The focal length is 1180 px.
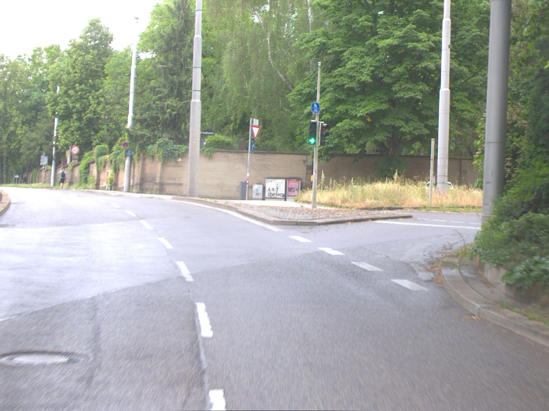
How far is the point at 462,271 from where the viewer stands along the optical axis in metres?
18.2

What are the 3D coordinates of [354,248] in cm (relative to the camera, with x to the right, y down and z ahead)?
(158, 84, 2341)

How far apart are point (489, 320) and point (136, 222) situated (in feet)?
53.9

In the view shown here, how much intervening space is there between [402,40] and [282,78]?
919 cm

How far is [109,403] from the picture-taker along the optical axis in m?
8.20

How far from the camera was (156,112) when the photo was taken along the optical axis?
2800 inches

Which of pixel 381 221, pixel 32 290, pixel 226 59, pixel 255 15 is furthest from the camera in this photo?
pixel 226 59

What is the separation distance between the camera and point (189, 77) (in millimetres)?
69776

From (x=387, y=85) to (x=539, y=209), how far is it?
41624 mm

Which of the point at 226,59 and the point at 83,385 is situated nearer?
the point at 83,385

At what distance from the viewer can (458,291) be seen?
16502 mm

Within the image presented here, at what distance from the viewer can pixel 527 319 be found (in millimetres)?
12717

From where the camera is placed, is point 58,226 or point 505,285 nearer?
point 505,285

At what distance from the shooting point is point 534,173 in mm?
19872

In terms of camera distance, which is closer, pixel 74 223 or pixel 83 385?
pixel 83 385

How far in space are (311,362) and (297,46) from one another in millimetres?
57652

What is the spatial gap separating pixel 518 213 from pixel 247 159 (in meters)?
48.3

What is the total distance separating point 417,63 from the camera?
61.1 m

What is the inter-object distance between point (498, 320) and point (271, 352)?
3675 mm

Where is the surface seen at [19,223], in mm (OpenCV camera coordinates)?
(-5948, 421, 27343)

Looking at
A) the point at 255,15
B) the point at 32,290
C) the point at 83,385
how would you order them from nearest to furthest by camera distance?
the point at 83,385 < the point at 32,290 < the point at 255,15

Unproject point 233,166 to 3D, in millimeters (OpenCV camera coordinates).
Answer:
(-2365, -2224, 67897)

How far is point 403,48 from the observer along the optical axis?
60296mm
